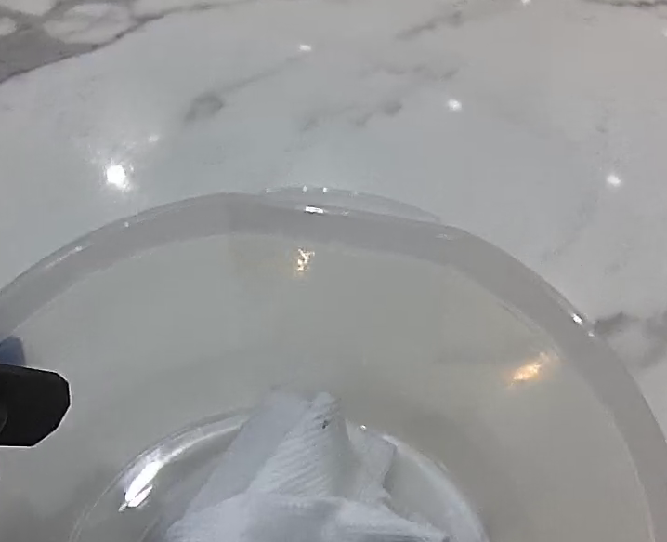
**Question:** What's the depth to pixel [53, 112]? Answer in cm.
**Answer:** Looks like 29.3 cm.

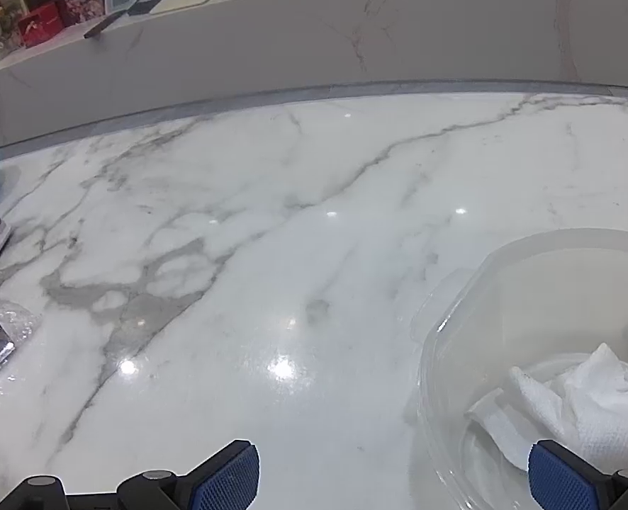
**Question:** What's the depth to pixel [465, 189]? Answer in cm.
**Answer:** Looks like 37.6 cm.

